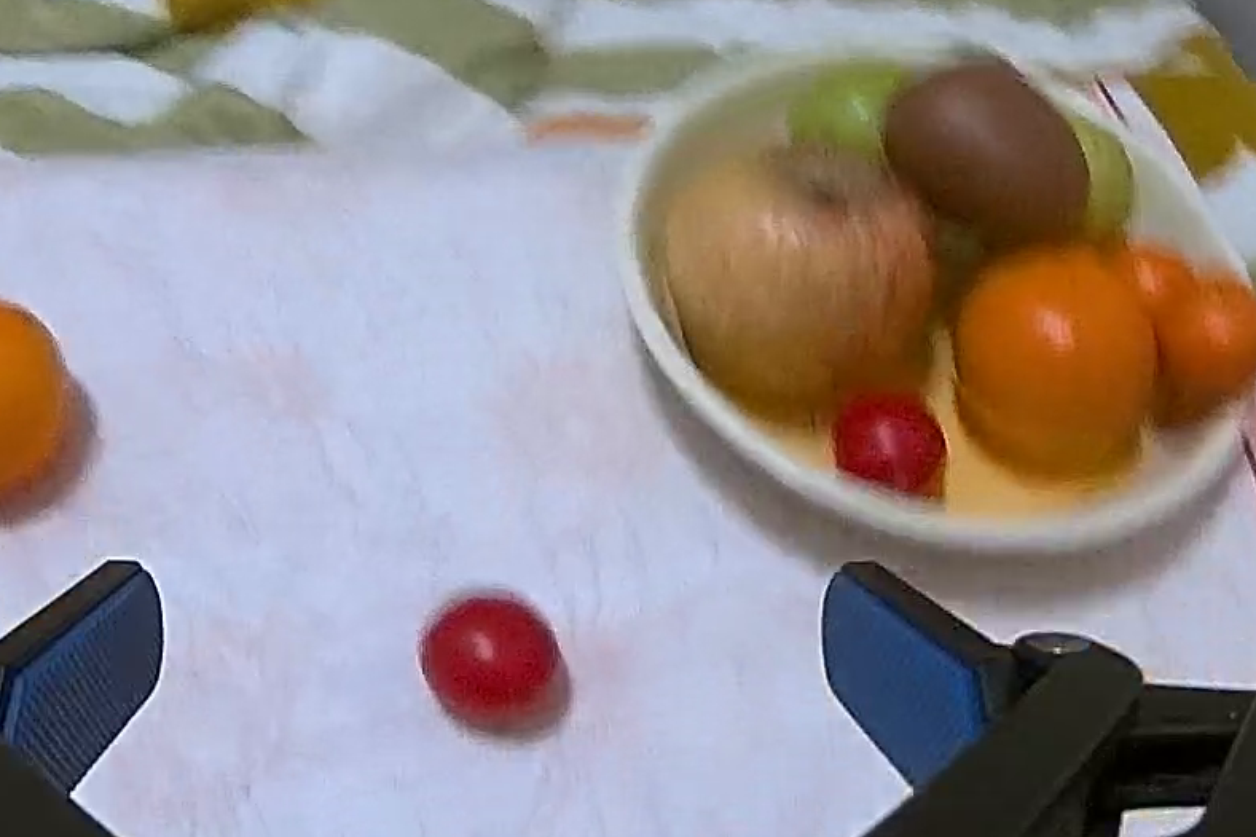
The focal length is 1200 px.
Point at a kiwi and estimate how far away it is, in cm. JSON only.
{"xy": [985, 155], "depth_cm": 29.2}
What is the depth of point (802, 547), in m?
0.298
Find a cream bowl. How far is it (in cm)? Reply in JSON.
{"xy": [788, 456], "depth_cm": 27.7}
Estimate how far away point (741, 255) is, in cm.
29.0
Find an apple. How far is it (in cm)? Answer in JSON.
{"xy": [796, 281], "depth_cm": 28.3}
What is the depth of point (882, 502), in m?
0.267
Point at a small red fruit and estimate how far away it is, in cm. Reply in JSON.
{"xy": [491, 659], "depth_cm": 25.7}
